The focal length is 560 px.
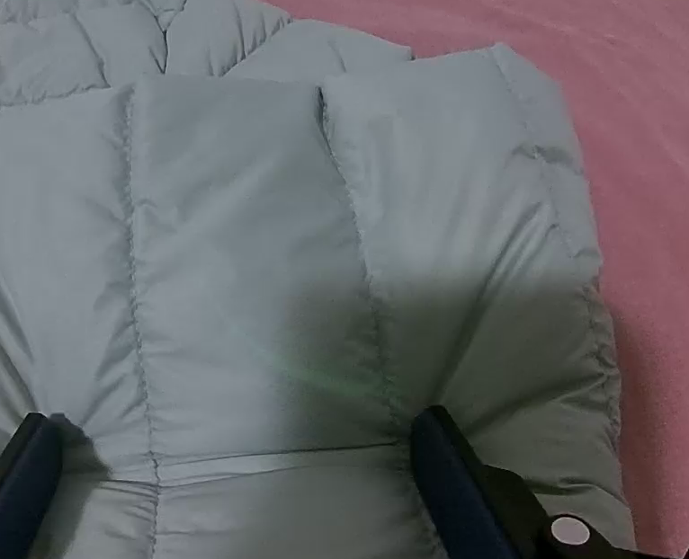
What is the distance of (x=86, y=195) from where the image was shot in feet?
0.38

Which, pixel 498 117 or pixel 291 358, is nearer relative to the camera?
pixel 291 358

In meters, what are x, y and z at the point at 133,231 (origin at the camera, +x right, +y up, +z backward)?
(-0.045, 0.010, -0.112)

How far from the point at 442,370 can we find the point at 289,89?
3.27 inches

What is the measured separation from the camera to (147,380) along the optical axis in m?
0.10

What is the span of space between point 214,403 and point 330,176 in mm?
60

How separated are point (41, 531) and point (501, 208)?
117mm

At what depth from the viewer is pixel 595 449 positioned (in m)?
0.10

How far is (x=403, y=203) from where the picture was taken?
12.6 centimetres

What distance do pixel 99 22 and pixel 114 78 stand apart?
0.04 m

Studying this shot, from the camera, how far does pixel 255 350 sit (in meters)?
0.10

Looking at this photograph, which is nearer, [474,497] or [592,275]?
[474,497]

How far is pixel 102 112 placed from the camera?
12.9 centimetres

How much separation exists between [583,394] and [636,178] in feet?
0.36

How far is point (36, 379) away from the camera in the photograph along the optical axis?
9.8cm

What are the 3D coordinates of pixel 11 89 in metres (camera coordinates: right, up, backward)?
(-0.101, 0.061, -0.141)

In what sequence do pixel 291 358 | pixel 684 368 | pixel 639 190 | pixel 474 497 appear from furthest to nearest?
1. pixel 639 190
2. pixel 684 368
3. pixel 291 358
4. pixel 474 497

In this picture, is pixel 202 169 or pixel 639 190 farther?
pixel 639 190

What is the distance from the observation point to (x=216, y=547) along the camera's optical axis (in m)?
0.08

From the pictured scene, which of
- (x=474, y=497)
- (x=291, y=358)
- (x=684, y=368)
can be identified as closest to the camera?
(x=474, y=497)

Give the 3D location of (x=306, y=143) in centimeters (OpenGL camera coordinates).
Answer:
(-0.9, 3.3, -13.1)

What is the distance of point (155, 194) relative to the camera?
0.12 meters

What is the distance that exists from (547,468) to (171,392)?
0.07 m
